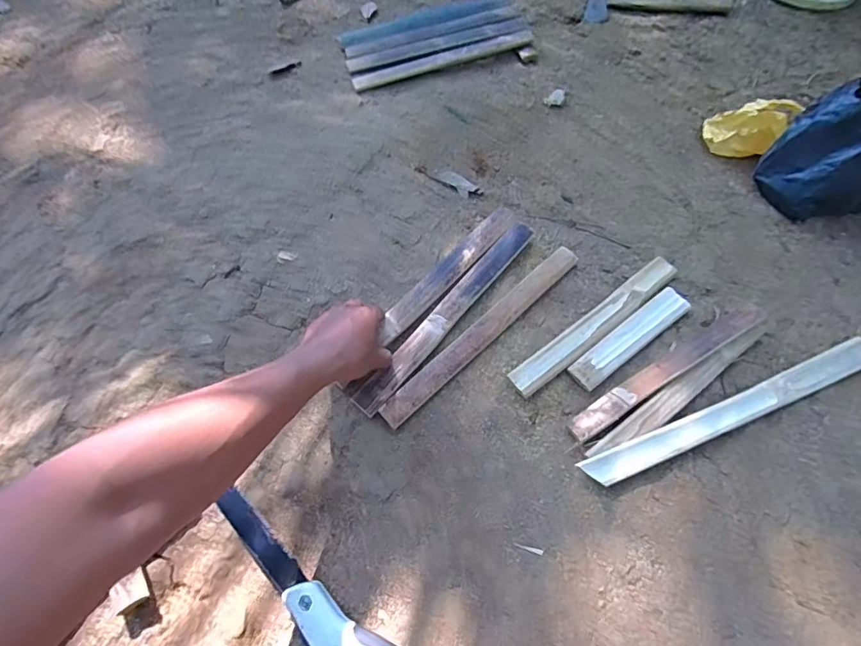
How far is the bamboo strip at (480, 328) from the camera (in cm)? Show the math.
Edge pixels: (385, 421), (570, 251)
Actual span ≈ 33.1 cm
Apparent span = √((570 - 385)² + (421 - 251)²) = 251 px
Focal length ≈ 480 px
Distance = focal length · actual span / apparent span = 480 · 33.1 / 251 = 63.3 cm
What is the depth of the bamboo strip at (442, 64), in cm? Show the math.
Edge pixels: (352, 85), (534, 36)
Actual span ≈ 35.2 cm
Apparent span = √((534 - 352)² + (85 - 36)²) = 188 px
Distance = focal length · actual span / apparent span = 480 · 35.2 / 188 = 89.9 cm
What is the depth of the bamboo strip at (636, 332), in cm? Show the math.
Edge pixels: (577, 381), (680, 296)
Actual span ≈ 17.4 cm
Apparent span = √((680 - 577)² + (381 - 296)²) = 134 px
Distance = focal length · actual span / apparent span = 480 · 17.4 / 134 = 62.3 cm
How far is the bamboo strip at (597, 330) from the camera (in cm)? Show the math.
Edge pixels: (515, 388), (671, 265)
Actual span ≈ 26.3 cm
Apparent span = √((671 - 515)² + (388 - 265)²) = 199 px
Distance = focal length · actual span / apparent span = 480 · 26.3 / 199 = 63.4 cm
